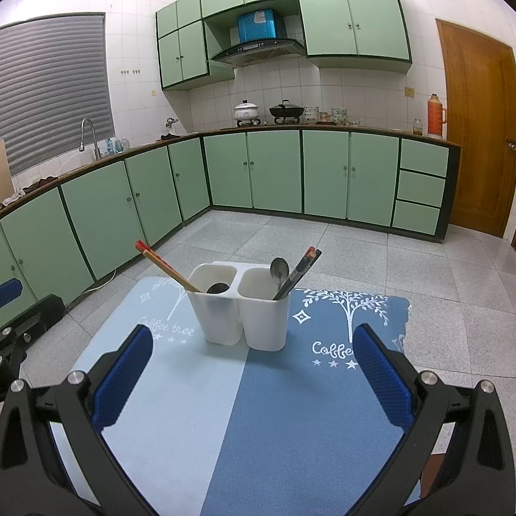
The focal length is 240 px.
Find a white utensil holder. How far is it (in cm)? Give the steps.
Pixel: (246, 309)
Edges: (190, 301), (288, 309)
Span in the image = sqrt((288 - 190)^2 + (309 - 301)^2) = 98 px
True span: about 14.3 cm
Distance = focal length * true span / span in the image = 240 * 14.3 / 98 = 35.0 cm
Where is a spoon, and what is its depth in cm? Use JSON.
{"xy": [279, 269], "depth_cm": 35.0}
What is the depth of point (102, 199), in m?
1.313
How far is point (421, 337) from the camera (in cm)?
88.6
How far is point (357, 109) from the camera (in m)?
1.719
